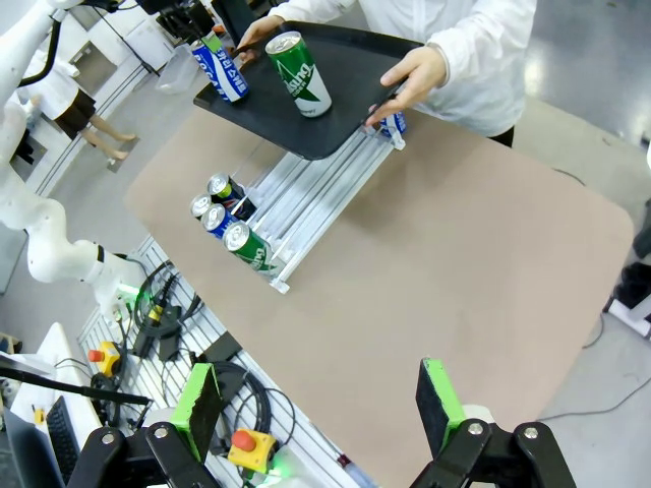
Q: I need to know: is pixel (x=314, y=416) nearer the camera than pixel (x=105, y=87) is? Return a boolean.
A: true
Q: How far off is pixel (x=149, y=160) from whoever took this picture? Answer in cm. Round it.
A: 279
Q: Find the depth of pixel (x=585, y=49). Answer in cm. Round it.
A: 164
Q: Which is the more faraway one, pixel (x=135, y=34) or pixel (x=224, y=437)?
A: pixel (x=135, y=34)
Q: How far away does pixel (x=570, y=95) sit from the point where this was shot? Answer in cm. Round it.
A: 157
